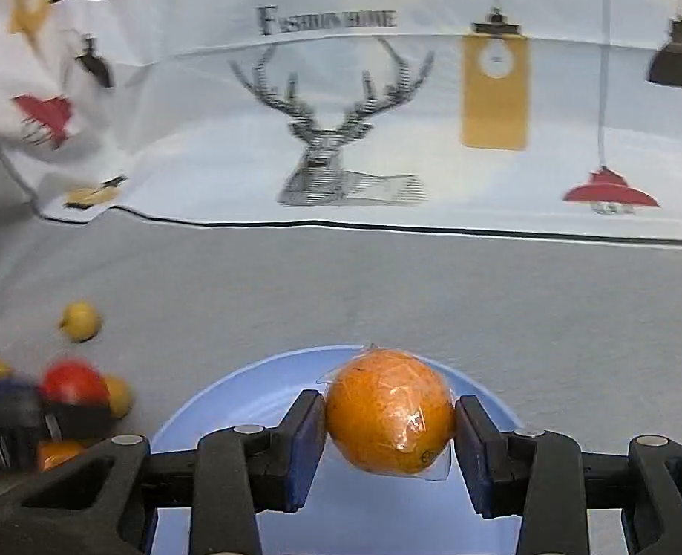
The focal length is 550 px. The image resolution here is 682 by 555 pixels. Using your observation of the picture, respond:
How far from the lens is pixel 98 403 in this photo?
0.281 meters

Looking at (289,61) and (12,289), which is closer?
(12,289)

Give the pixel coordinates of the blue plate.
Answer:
(217, 417)

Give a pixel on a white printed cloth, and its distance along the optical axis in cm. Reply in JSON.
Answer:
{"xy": [470, 134], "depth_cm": 48.6}

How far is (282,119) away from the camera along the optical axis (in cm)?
53.6

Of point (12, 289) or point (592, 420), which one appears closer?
point (592, 420)

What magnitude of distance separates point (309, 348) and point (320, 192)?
174mm

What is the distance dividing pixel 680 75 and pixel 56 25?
1.894ft

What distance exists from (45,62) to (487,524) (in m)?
0.525

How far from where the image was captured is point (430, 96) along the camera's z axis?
1.607ft

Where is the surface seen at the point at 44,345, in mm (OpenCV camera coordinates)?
(-216, 48, 360)

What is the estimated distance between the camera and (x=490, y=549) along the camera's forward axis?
0.724ft

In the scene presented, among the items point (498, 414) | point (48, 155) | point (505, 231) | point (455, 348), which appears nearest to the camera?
point (498, 414)

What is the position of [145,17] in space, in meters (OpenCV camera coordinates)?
(-0.206, -0.265, 0.506)

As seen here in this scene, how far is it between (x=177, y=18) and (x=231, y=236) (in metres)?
0.247

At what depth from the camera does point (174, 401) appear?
31.6 cm

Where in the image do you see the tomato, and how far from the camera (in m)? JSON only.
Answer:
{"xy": [73, 383], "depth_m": 0.300}

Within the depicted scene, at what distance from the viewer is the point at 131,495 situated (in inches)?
3.01

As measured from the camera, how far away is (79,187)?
52.7 centimetres

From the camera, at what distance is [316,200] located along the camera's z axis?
45.8 cm
